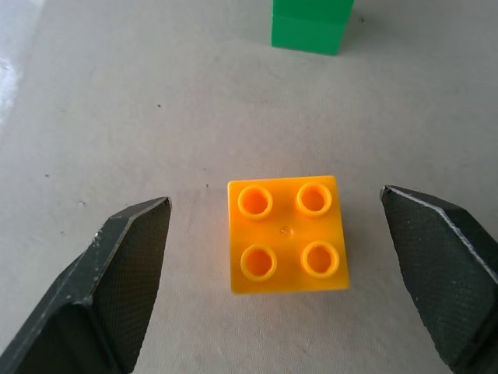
Q1. i wonder if the yellow cube at (284, 220) is wider than 1.4 centimeters
Write 1 for yes and 0 for no.
A1. 1

Q2. Tell me how far into the scene the yellow cube at (284, 220) sits, measured from the camera.
A2. Roughly 9.4 centimeters

